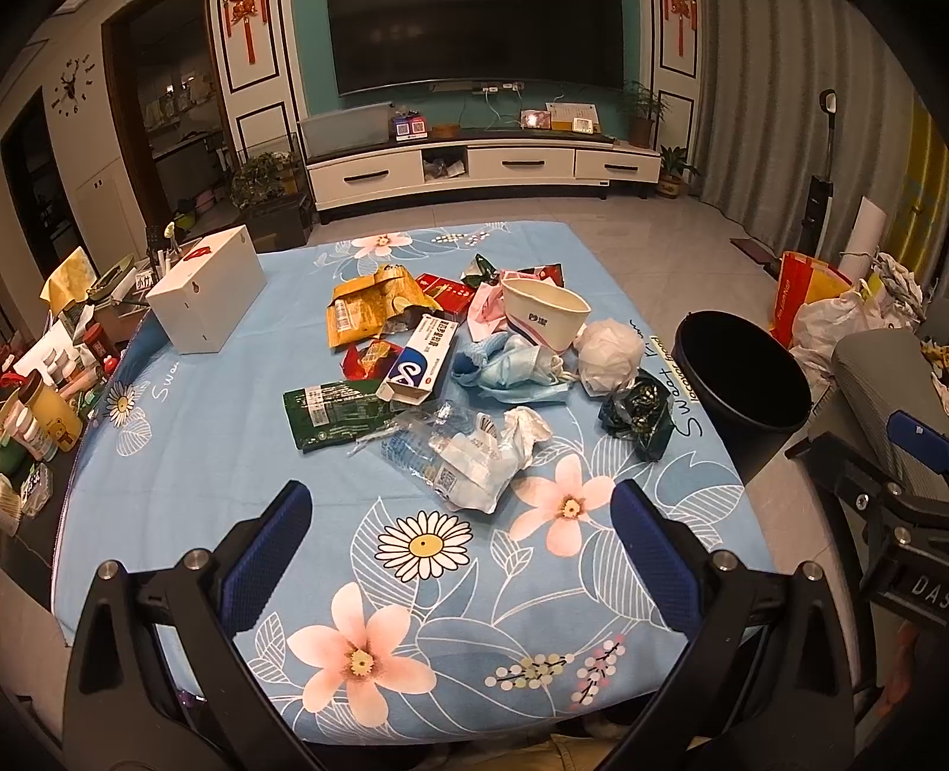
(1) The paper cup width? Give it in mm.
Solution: 82 millimetres
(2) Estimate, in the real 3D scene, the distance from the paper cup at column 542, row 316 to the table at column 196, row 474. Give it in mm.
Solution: 394 millimetres
